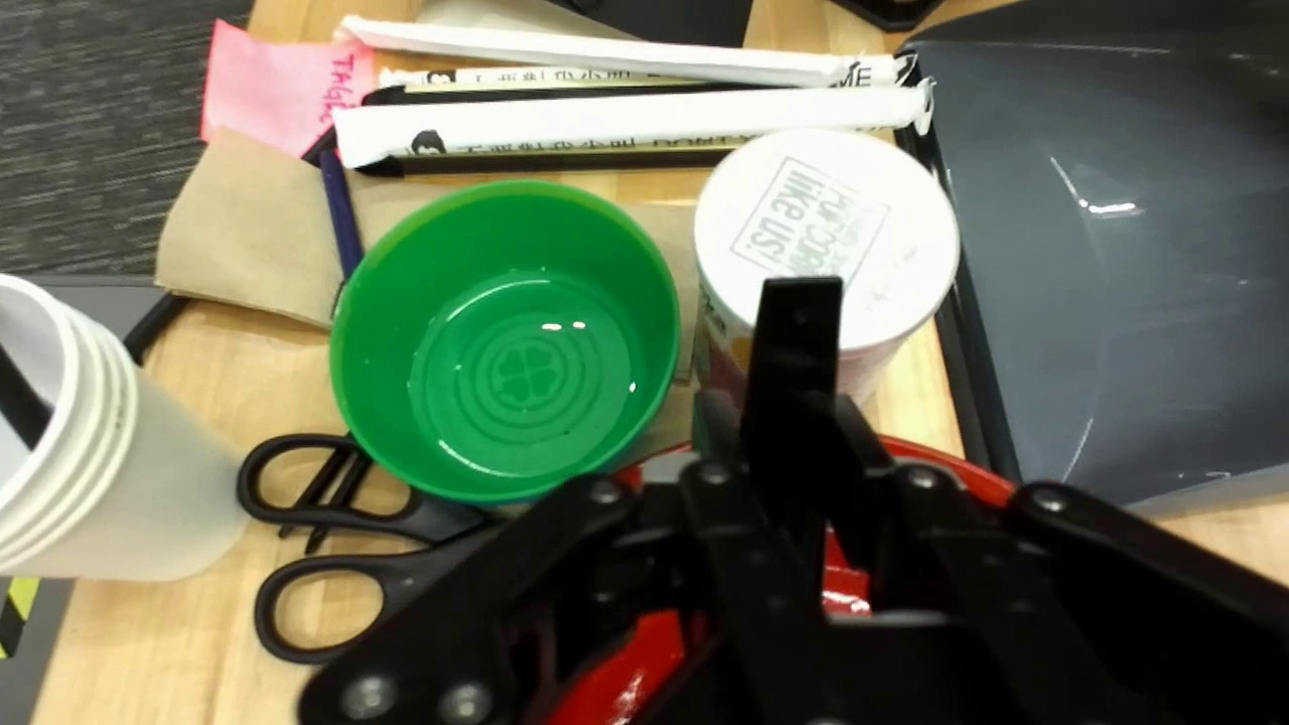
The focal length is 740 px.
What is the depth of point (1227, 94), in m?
0.335
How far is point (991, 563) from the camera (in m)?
0.096
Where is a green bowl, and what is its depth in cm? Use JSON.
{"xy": [508, 328], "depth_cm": 29.9}
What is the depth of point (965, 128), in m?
0.336
